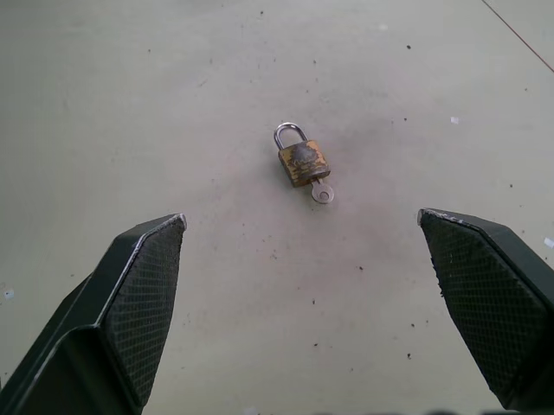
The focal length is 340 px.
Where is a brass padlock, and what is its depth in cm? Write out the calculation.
Position in the image: (303, 160)
Endpoints: (287, 172), (322, 154)
Apparent span = sqrt((322 - 287)^2 + (172 - 154)^2) = 39 px
Real span: about 2.4 cm
Depth = focal length * real span / apparent span = 340 * 2.4 / 39 = 20.9 cm
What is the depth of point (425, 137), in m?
0.23
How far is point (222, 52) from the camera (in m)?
0.25
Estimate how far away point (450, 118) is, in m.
0.23
